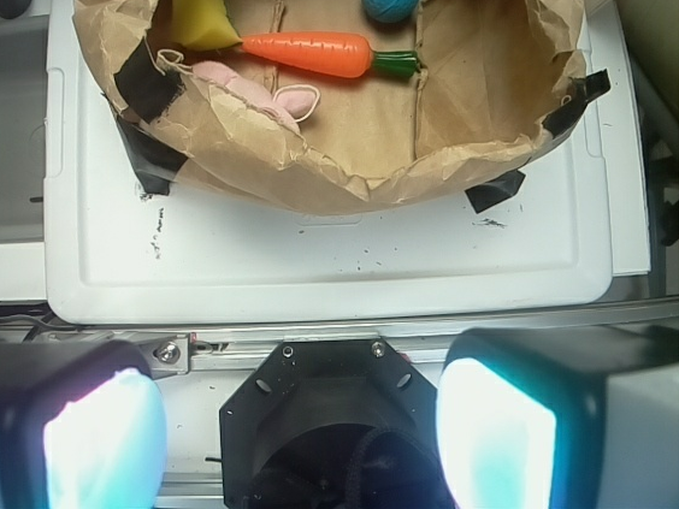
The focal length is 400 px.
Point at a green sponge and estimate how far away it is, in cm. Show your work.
Position in the image: (196, 12)
Opposite edges: (171, 20), (223, 0)
Apparent span = √((223 - 171)² + (20 - 0)²) = 56 px
True span ≈ 3.7 cm
Depth = focal length × true span / apparent span = 400 × 3.7 / 56 = 26.4 cm
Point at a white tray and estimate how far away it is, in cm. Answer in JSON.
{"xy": [325, 256], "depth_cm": 27.4}
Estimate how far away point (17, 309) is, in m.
0.291
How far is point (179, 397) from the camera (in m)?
0.275
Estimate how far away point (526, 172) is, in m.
0.278
